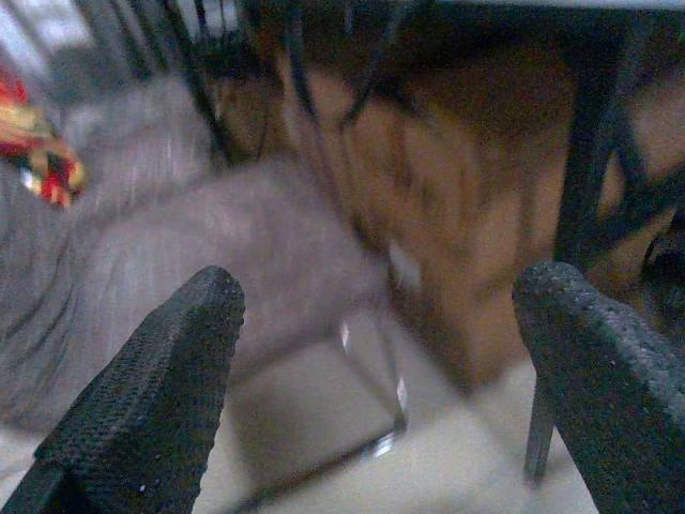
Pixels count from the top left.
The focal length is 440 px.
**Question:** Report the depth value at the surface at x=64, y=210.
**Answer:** 80 cm

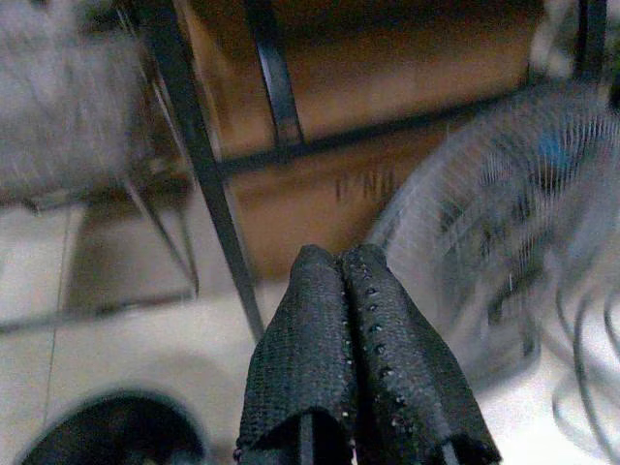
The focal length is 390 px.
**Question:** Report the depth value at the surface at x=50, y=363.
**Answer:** 81 cm

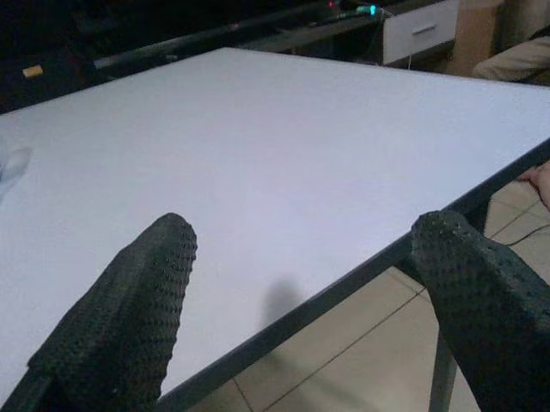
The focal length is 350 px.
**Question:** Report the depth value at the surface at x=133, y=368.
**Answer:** 6 cm

